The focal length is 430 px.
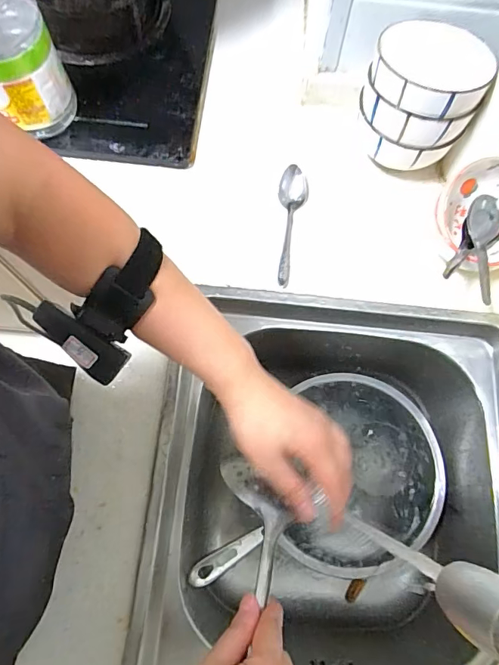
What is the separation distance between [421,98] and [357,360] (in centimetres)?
30.1

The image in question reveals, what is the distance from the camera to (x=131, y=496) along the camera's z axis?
43.4 cm

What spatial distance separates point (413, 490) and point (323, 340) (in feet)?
0.730

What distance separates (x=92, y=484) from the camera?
17.15 inches

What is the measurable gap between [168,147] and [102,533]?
1.494 ft

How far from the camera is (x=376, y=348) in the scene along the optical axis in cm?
54.2

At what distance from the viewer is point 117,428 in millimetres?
456

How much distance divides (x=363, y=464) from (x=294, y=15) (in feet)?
2.242

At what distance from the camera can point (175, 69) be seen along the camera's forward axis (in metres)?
0.610

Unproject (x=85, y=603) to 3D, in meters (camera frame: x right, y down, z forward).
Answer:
(-0.152, 0.252, 0.396)

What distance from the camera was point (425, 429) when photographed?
54.7 centimetres

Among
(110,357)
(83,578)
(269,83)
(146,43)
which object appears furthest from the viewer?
(269,83)

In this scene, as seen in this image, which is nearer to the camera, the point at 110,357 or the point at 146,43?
the point at 110,357

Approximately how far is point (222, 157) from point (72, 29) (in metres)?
0.253

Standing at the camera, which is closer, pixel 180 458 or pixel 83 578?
pixel 83 578

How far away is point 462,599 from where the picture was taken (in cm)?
19.3

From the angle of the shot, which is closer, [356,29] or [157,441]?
[157,441]

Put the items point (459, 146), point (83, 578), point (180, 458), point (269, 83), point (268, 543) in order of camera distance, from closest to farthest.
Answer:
point (268, 543) < point (83, 578) < point (180, 458) < point (459, 146) < point (269, 83)

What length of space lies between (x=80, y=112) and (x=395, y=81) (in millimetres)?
395

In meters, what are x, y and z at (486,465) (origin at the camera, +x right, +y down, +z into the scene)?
(0.276, 0.156, 0.494)

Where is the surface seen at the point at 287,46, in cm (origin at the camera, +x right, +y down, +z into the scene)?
(5.9, -44.0, 67.7)

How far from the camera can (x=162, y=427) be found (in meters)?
0.445

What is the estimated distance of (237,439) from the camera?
32.6cm
